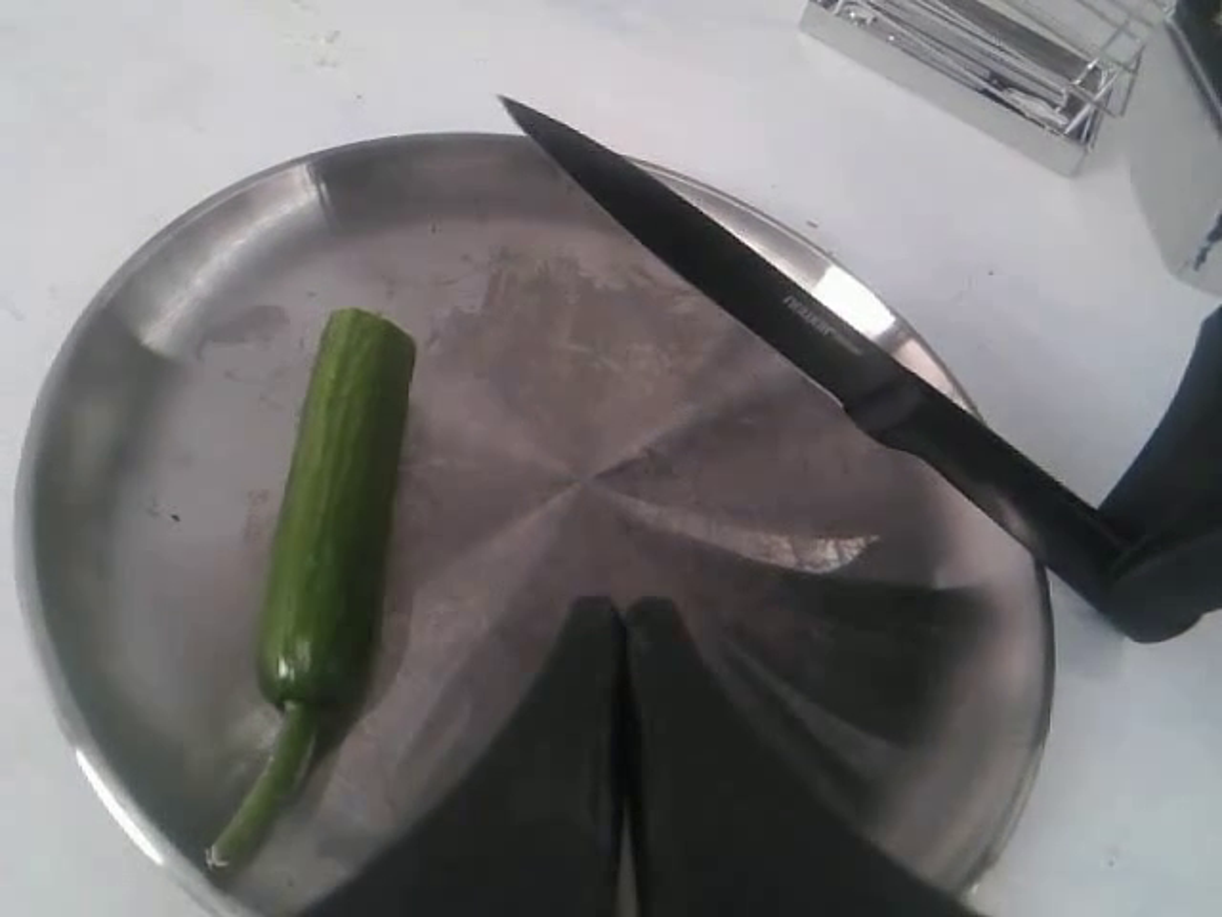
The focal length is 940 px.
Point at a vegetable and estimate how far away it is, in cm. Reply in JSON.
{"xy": [335, 505], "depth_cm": 20.9}
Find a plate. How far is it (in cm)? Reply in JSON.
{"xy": [115, 383], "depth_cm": 22.6}
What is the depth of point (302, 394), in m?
0.24
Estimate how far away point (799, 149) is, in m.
0.40
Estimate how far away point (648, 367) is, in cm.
28.7
